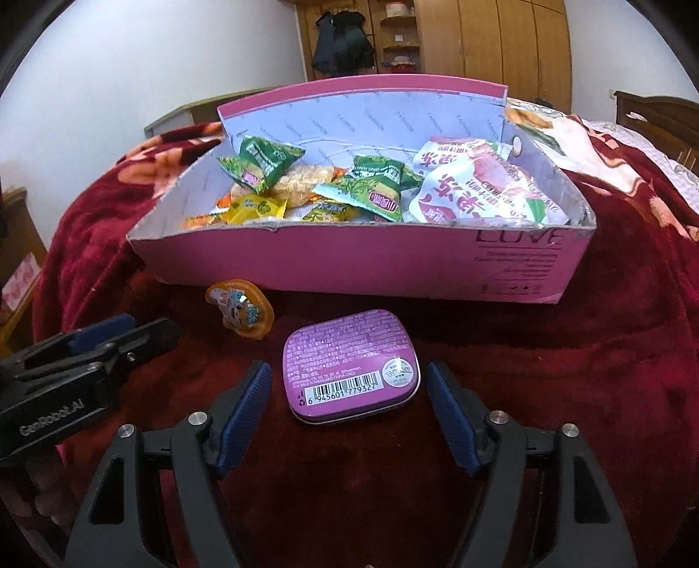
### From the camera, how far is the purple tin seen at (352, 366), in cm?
~10.7 cm

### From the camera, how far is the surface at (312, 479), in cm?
~8.8 cm

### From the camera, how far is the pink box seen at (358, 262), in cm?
~11.8 cm

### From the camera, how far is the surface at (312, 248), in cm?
~11.6 cm

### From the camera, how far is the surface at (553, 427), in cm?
~7.6 cm

